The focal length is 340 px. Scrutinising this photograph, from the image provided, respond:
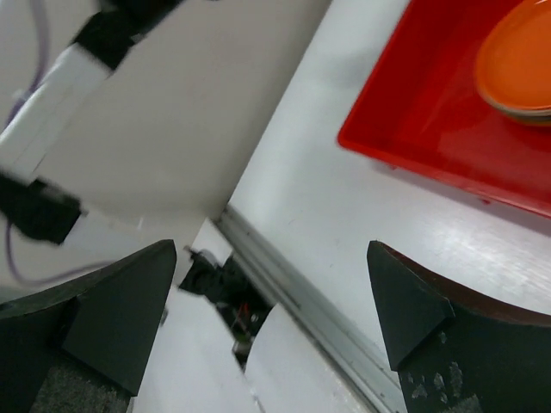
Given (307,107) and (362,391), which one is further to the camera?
(307,107)

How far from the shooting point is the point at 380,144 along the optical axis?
0.529 m

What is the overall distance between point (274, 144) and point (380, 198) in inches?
14.03

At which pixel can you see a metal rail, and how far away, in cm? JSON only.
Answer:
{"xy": [293, 300], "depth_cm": 58.2}

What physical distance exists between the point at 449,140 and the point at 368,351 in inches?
11.81

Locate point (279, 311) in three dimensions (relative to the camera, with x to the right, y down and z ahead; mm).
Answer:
(-6, 184, 581)

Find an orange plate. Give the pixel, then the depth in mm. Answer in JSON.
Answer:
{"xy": [516, 60], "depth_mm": 375}

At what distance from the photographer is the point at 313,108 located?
718mm

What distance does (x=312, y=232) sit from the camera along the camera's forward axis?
1.957 ft

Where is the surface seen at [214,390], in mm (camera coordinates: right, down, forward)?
(-135, 367, 660)

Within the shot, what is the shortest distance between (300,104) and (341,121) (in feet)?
0.539

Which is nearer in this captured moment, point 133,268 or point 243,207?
point 133,268

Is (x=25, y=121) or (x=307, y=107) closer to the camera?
(x=25, y=121)

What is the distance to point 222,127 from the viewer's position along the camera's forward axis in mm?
858

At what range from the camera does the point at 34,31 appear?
59.1 centimetres

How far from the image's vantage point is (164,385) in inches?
31.95

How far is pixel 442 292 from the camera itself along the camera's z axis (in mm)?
87

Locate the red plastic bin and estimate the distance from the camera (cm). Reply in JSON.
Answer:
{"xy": [413, 112], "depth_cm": 51.1}

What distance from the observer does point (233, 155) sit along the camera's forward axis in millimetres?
896

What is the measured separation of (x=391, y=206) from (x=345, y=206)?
0.086 m
